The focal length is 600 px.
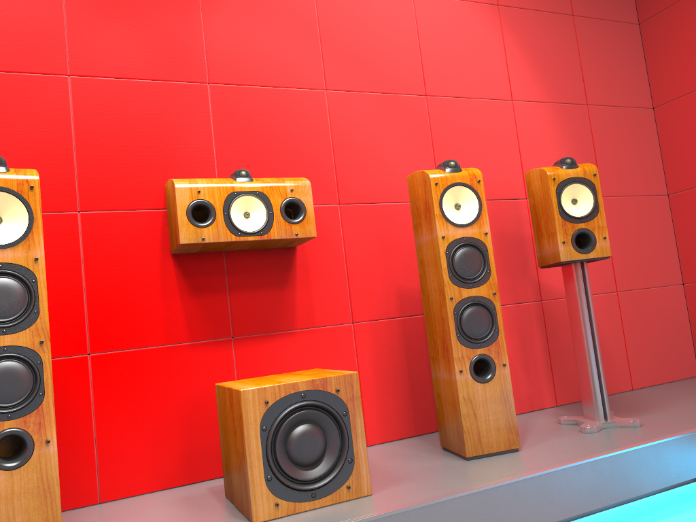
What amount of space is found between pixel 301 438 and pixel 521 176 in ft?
6.01

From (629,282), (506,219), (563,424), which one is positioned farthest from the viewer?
(629,282)

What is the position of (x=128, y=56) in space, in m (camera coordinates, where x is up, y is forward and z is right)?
(0.77, 2.26, -0.82)

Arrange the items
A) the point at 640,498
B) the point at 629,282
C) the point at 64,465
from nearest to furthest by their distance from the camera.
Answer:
1. the point at 64,465
2. the point at 640,498
3. the point at 629,282

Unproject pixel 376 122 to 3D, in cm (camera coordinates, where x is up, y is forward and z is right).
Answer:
(61, 266, 12)

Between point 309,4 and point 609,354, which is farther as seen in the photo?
point 609,354

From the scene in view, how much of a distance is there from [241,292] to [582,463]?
1.32 metres

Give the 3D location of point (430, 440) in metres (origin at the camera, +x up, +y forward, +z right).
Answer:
(-0.72, 2.42, 0.33)

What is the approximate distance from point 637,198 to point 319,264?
6.19 feet

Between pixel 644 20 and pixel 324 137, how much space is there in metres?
2.15

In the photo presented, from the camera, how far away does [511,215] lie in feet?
9.49

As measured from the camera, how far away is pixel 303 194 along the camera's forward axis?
222cm

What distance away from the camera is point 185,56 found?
2.35 metres

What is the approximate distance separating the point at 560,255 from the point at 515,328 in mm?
605

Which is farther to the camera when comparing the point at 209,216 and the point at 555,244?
the point at 555,244

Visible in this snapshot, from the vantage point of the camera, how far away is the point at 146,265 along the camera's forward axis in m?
2.19

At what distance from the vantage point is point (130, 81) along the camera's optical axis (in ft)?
7.40

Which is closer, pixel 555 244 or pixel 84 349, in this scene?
pixel 84 349

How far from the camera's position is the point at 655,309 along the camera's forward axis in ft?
10.5

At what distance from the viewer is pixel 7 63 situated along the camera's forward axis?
2.09 m

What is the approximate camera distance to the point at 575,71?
10.5 feet

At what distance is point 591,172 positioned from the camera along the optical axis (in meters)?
2.35

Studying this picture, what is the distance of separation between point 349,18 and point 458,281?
134 centimetres
